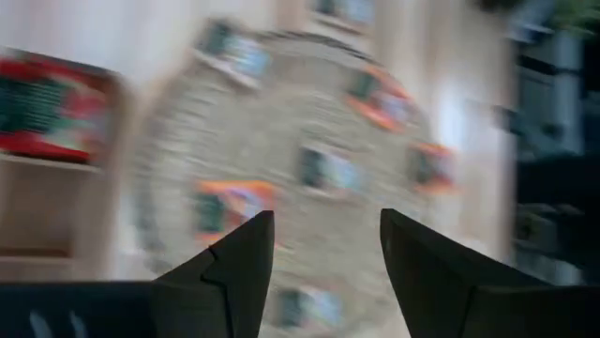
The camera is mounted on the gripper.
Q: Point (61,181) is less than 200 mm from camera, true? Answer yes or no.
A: no
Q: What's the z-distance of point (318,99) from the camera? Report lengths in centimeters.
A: about 36.4 cm
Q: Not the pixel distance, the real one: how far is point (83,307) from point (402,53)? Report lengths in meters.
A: about 0.451 m
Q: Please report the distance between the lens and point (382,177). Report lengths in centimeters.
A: about 39.1 cm
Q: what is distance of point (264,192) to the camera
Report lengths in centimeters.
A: about 33.6 cm
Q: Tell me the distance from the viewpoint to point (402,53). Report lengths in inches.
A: about 16.4 in
